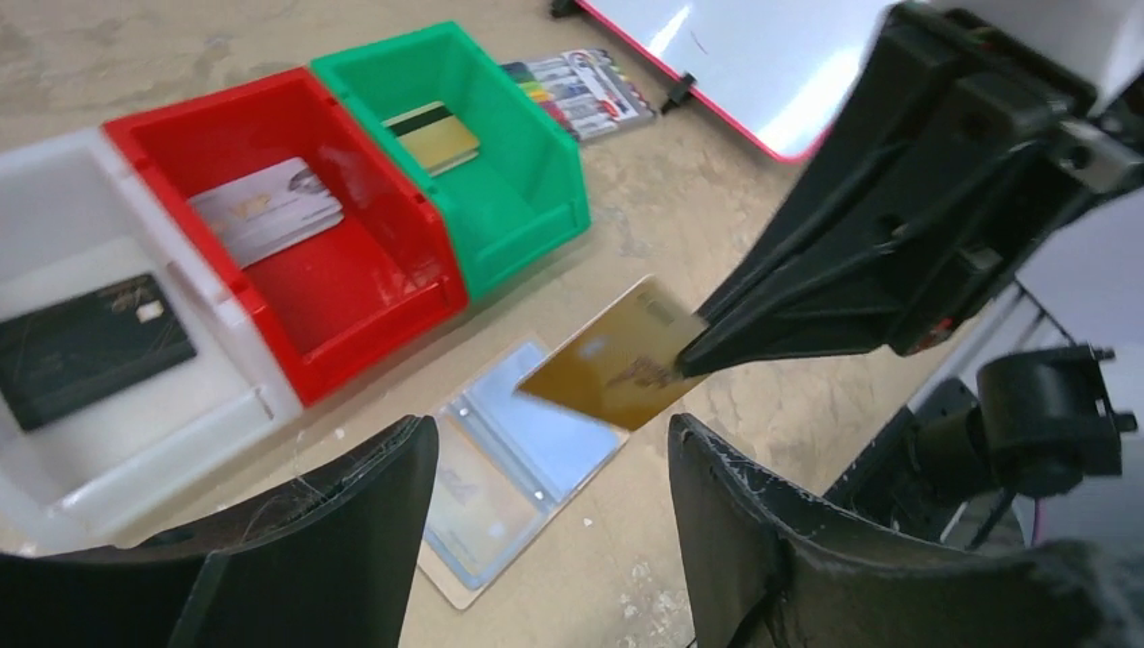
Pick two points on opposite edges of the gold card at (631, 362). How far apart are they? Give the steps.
True span ≈ 5.0 cm
Opposite edges: (575, 410), (691, 313)
Span in the image = √((691 − 575)² + (410 − 313)²) = 151 px
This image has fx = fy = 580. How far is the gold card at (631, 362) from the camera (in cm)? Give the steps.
Distance from the camera = focal length × true span ÷ span in the image = 580 × 5.0 ÷ 151 = 19.2 cm
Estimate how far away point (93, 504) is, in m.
0.260
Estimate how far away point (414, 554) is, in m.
0.129
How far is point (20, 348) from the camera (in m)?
0.311
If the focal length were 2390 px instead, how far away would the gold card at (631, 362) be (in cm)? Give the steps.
Distance from the camera = focal length × true span ÷ span in the image = 2390 × 5.0 ÷ 151 = 79.1 cm
